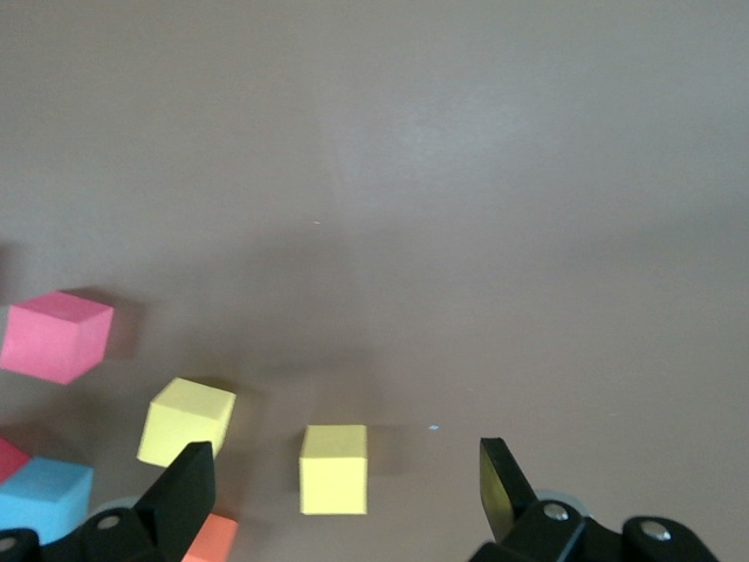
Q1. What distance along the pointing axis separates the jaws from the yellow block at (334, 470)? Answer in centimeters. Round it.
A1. Something like 25 centimeters.

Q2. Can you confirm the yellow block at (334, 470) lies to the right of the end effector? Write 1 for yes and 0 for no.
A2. 0

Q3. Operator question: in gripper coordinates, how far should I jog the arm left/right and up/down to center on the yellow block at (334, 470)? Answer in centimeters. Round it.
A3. Move 3 centimeters left and 15 centimeters down.

